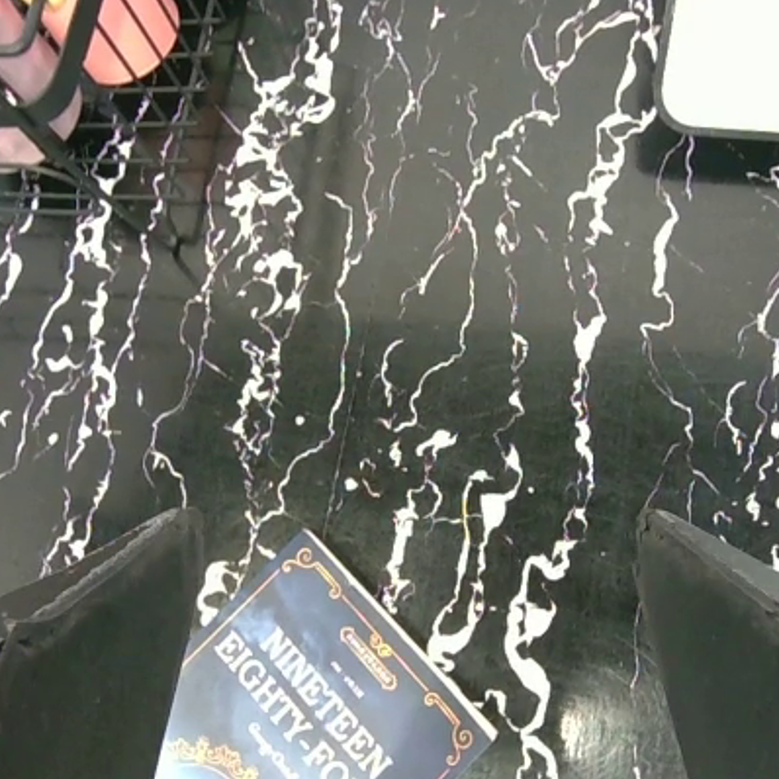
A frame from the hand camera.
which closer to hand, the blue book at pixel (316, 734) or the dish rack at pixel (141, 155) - the blue book
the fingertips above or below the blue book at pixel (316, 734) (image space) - above
